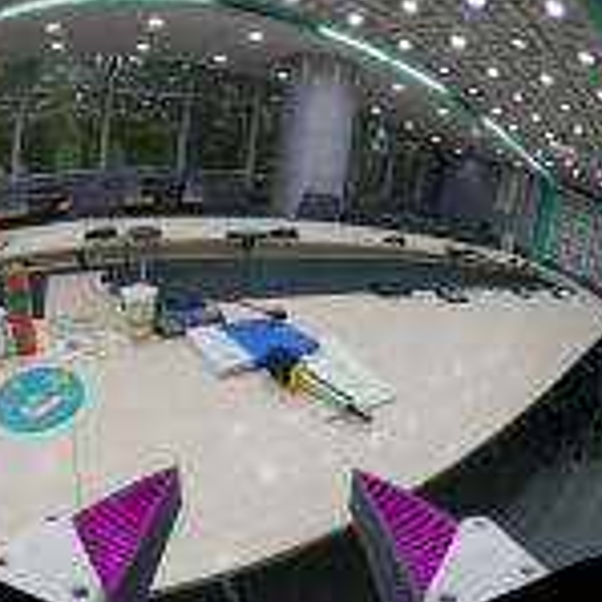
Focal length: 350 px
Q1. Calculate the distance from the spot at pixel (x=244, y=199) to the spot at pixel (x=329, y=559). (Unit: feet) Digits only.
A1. 10.8

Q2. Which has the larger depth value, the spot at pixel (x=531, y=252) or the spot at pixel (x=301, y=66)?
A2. spot at pixel (x=531, y=252)

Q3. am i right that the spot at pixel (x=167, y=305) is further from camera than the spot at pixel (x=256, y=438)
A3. yep

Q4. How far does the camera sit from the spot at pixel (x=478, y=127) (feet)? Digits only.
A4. 19.2

